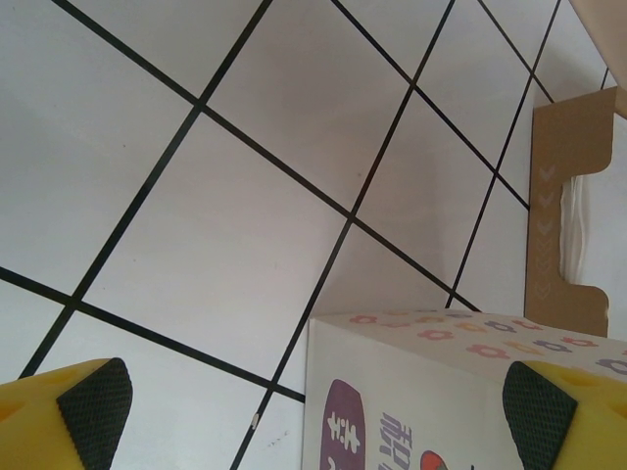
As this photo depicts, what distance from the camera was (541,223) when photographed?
303 millimetres

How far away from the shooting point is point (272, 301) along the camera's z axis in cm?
19.6

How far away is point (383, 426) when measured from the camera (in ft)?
0.522

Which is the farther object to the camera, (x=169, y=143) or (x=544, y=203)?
(x=544, y=203)

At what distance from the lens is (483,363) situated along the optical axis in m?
0.139

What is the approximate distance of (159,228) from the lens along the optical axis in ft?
0.554

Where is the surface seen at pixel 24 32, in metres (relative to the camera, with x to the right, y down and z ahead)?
(-0.108, -0.077, 0.144)

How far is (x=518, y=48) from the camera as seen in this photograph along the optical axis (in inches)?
12.13

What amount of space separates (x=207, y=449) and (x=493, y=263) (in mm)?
229

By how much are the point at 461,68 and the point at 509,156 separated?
0.080 meters

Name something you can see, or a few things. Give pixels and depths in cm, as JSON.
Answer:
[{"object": "flat brown paper bag", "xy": [545, 196], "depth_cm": 30.2}]

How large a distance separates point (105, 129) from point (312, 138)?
0.326ft

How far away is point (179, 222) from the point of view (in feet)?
0.568

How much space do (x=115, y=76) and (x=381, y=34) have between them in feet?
0.511

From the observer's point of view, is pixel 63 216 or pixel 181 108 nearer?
pixel 63 216

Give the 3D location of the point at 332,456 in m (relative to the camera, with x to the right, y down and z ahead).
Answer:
(0.010, 0.105, 0.185)

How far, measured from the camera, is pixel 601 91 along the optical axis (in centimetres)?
27.4

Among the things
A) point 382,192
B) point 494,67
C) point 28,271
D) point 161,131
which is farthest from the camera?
point 494,67
